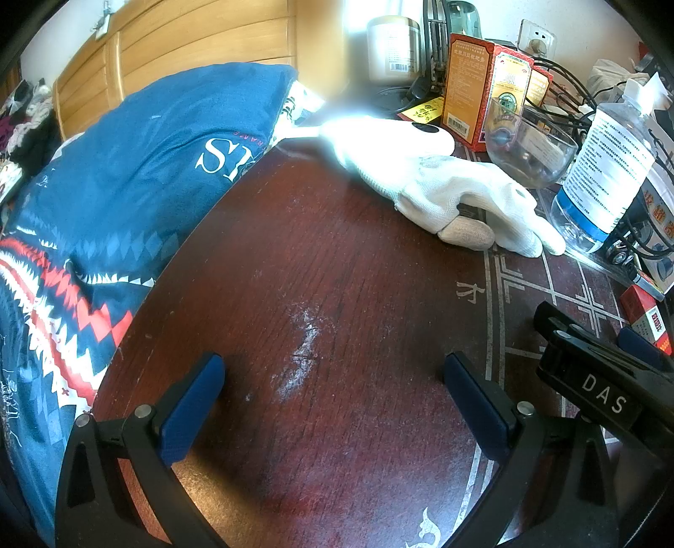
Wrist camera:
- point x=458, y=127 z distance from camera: 264 mm
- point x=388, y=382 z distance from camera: 120 mm
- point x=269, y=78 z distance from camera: 255 mm
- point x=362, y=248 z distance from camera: 168 mm
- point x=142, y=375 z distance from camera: 116 mm
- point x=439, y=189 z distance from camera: 163 mm
